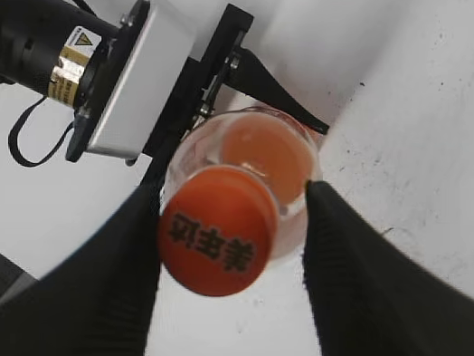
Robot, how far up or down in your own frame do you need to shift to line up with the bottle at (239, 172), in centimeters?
Offset is 1.2cm up.

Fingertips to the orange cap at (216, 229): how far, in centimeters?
Around 1.2cm to the orange cap at (216, 229).

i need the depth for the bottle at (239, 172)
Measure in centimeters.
It's 12.0cm away.

